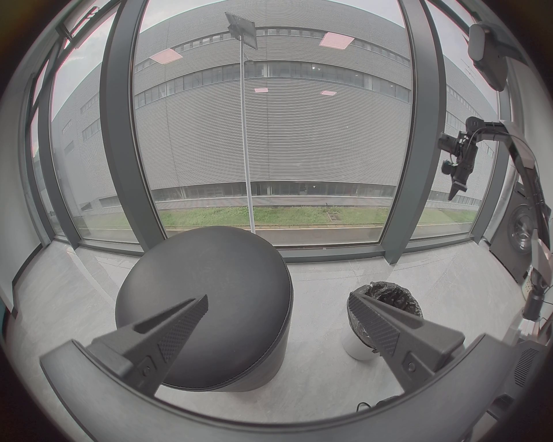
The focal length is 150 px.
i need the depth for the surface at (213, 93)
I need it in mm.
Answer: 466 millimetres
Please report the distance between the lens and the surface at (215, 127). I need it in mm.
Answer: 541 millimetres
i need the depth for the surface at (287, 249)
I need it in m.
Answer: 0.846 metres
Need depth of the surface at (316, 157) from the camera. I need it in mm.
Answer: 628 millimetres
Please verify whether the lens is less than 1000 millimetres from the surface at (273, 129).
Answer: Yep
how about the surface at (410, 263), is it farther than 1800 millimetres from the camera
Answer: Nope
